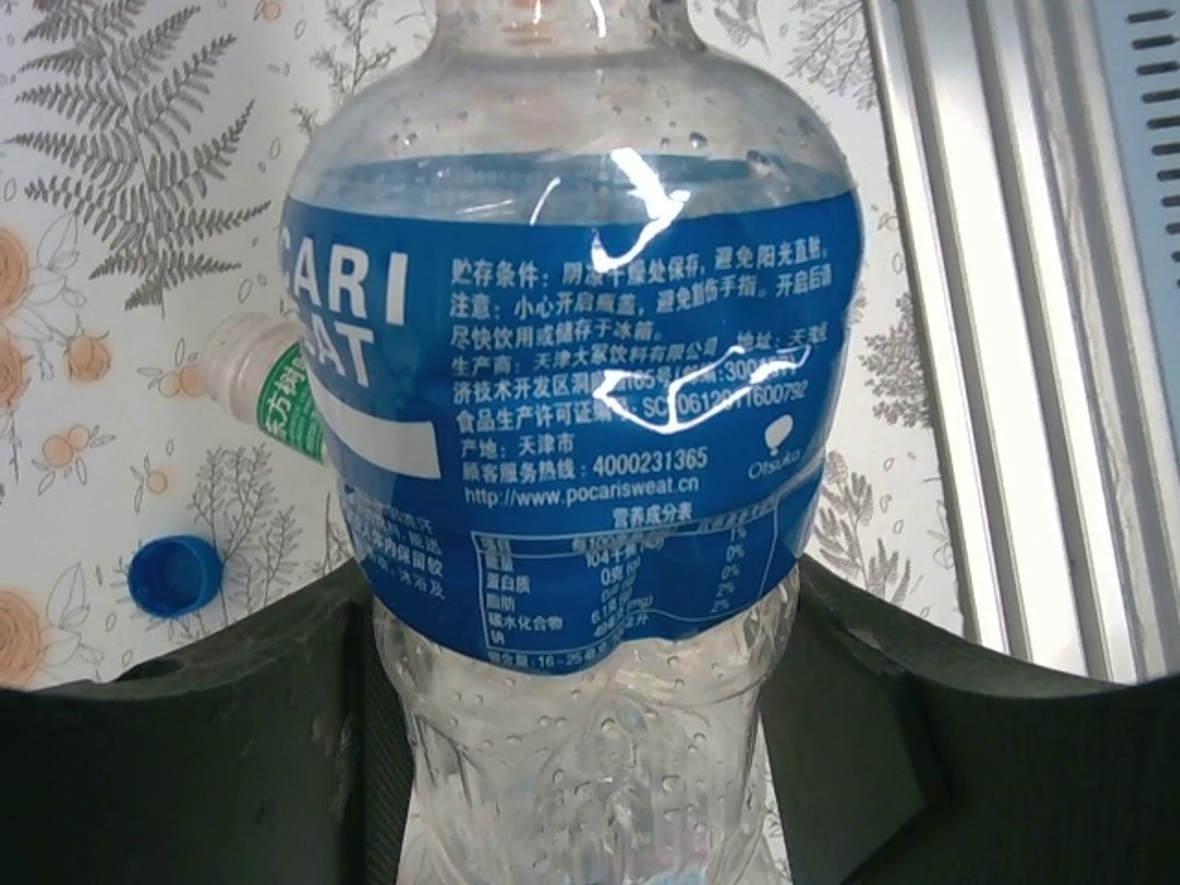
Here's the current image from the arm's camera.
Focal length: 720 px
(1) To swap the places of the wider bottle at 572,240 and the blue cap at 174,576, which way in the image must the wider bottle at 572,240 move, right or left?
Solution: left
(2) Which direction, left or right, in the image should the wider bottle at 572,240 be carried to place it onto the blue cap at 174,576?
Solution: left
(3) Would a camera move just long enough to touch the blue cap at 174,576 be too short to touch the wider bottle at 572,240?
Solution: no
